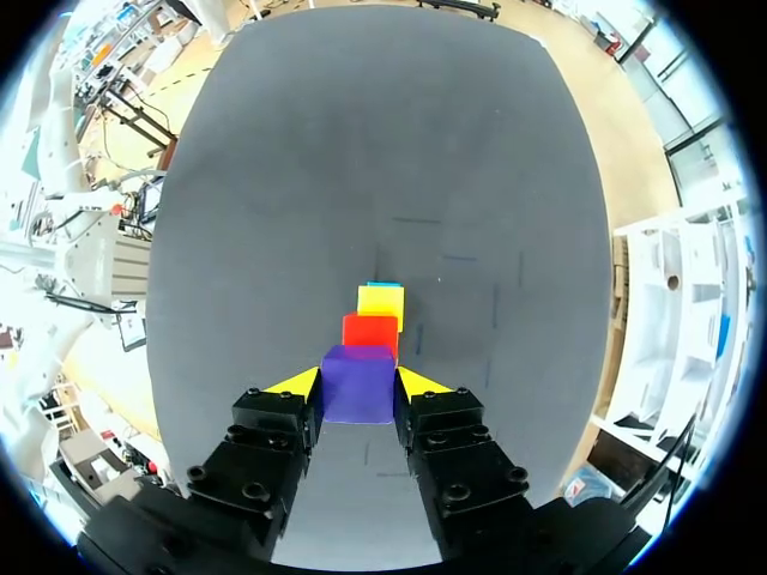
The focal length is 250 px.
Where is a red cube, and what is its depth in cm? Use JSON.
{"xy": [369, 330], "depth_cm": 13.4}
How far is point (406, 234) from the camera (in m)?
0.26
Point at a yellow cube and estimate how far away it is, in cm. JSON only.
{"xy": [381, 303], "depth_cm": 16.4}
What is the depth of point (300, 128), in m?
0.27
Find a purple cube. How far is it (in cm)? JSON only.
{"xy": [357, 381], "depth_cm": 9.5}
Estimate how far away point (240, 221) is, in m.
0.27
